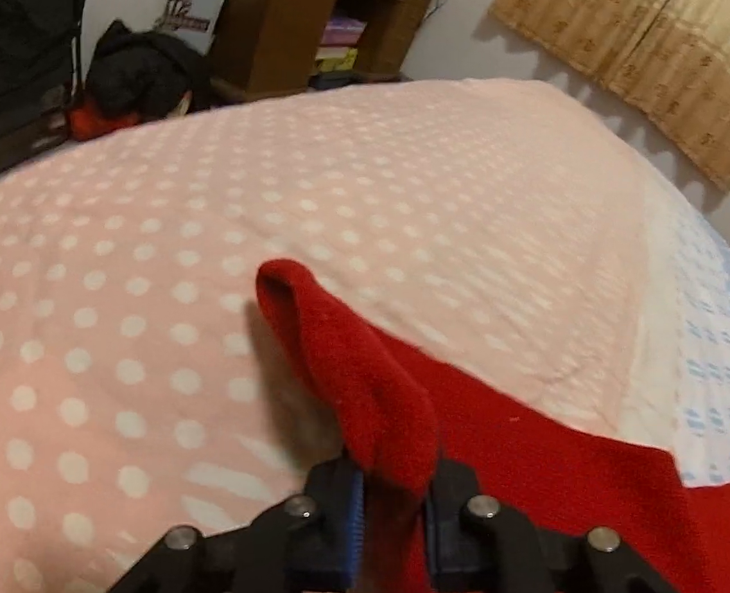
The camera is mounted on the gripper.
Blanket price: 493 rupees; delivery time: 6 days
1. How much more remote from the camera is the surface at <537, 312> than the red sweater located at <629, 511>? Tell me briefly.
0.082 m behind.
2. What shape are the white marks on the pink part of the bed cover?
Round dots
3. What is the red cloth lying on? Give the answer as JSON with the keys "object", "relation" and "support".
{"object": "red cloth", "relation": "on", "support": "bed"}
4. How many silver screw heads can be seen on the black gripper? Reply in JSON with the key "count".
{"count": 4}
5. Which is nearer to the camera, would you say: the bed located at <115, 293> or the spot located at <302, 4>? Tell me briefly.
Should be the bed.
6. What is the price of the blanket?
493 rupees
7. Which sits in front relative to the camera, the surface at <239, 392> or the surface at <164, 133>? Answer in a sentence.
The surface at <239, 392> is closer.
